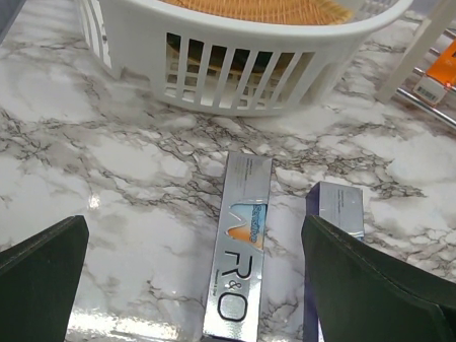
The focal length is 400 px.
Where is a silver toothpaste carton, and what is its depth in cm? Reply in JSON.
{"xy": [232, 308], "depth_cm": 33.9}
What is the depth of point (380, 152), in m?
0.50
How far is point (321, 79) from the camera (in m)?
0.46
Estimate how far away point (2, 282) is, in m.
0.09
